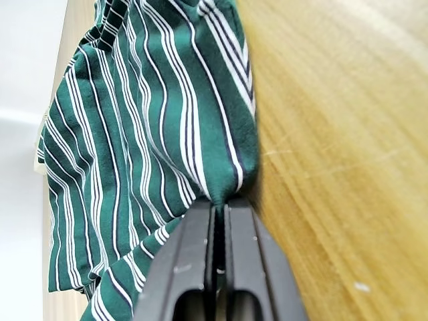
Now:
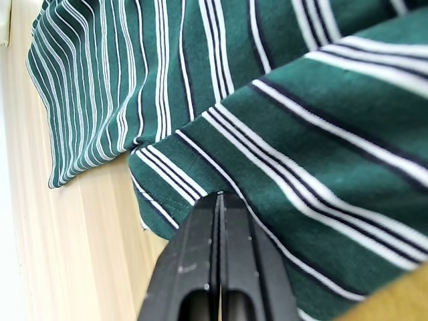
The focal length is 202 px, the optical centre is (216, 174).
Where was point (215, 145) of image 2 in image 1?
moved
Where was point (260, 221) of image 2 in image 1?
moved
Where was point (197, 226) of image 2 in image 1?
on the gripper
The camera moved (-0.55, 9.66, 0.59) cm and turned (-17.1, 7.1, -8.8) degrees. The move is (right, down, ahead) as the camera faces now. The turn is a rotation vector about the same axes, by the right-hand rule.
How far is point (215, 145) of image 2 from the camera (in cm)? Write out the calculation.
Match in image 1: it moved, so can't triangulate
Depth by eye ~ 8.9 cm
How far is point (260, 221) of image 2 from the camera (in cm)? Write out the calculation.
Match in image 1: it moved, so can't triangulate
Depth by eye ~ 8.3 cm
